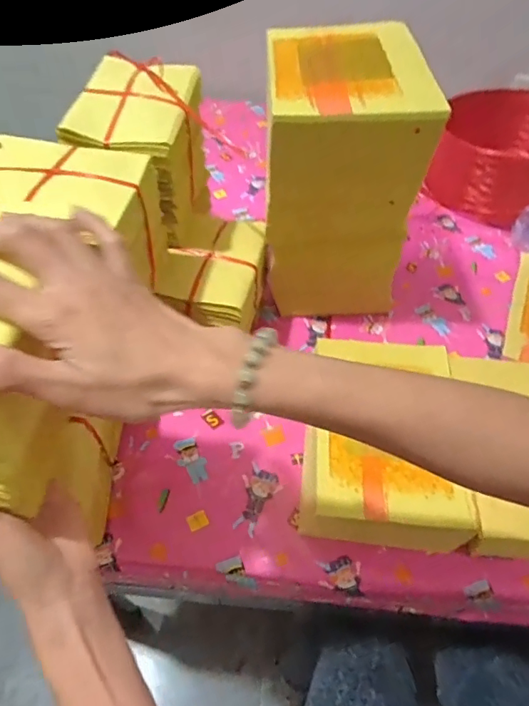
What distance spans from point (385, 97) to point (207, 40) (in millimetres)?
1003

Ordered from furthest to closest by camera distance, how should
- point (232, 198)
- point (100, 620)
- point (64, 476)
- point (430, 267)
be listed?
point (232, 198) > point (430, 267) > point (64, 476) > point (100, 620)

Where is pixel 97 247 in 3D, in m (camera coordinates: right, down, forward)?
(-0.098, -0.062, 0.285)

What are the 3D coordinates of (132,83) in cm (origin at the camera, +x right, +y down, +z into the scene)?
(-14.7, -29.9, 54.0)

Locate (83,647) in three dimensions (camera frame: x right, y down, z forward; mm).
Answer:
(-113, 184, 305)

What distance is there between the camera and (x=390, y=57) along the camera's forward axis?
1.709 feet

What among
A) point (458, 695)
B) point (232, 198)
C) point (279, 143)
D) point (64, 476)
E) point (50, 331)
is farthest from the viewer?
point (232, 198)

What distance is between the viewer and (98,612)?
1.048 ft

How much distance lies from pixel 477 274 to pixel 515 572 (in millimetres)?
460

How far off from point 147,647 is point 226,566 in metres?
0.798

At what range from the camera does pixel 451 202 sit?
879 mm

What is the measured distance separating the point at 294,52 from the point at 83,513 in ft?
1.735

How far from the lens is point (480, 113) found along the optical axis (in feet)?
2.953

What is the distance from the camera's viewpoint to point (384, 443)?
0.274 meters

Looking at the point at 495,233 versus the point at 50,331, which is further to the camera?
the point at 495,233

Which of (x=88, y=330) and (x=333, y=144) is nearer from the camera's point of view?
(x=88, y=330)

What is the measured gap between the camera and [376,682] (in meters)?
0.593

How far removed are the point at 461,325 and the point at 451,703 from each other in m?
0.491

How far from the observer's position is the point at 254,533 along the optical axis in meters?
0.521

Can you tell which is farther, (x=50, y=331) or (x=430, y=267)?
(x=430, y=267)

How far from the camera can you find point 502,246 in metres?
0.822

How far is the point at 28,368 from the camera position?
0.761ft

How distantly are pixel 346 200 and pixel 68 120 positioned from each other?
0.299 meters
